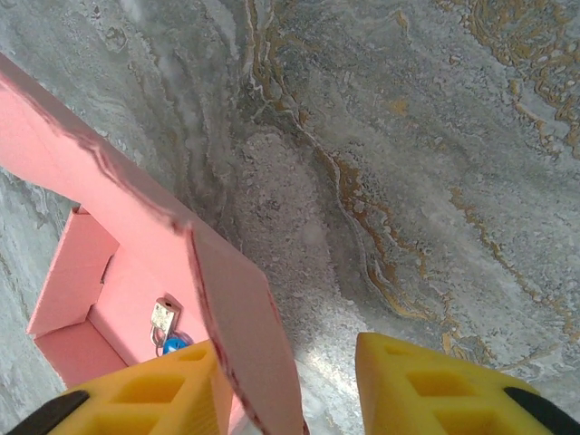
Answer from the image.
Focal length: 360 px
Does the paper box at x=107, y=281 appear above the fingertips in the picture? yep
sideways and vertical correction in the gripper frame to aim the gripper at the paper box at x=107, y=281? 13.6 centimeters left and 8.1 centimeters down
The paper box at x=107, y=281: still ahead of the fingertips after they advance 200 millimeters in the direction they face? nope
